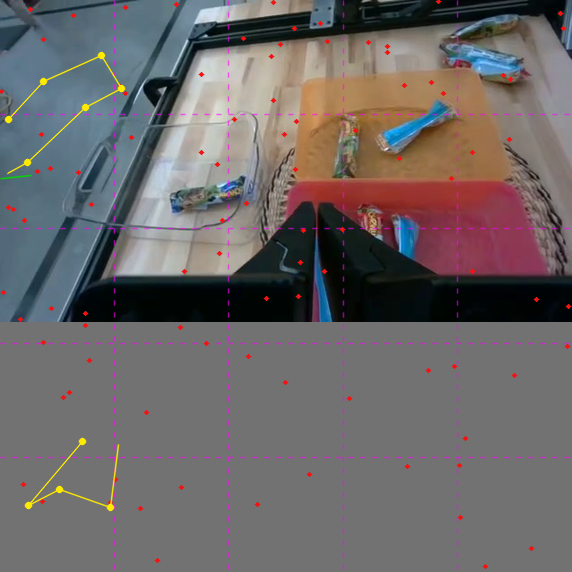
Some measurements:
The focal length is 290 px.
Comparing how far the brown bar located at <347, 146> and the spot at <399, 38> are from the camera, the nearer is the brown bar located at <347, 146>.
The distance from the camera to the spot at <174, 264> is 0.42 m.
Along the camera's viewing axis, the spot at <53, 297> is 1.40 m out.
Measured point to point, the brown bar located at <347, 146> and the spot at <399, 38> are 0.30 m apart.
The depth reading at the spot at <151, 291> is 0.03 m.
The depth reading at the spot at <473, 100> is 0.42 m.
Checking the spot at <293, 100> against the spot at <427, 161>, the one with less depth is the spot at <427, 161>.
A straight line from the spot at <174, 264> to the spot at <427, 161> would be 0.40 m long.
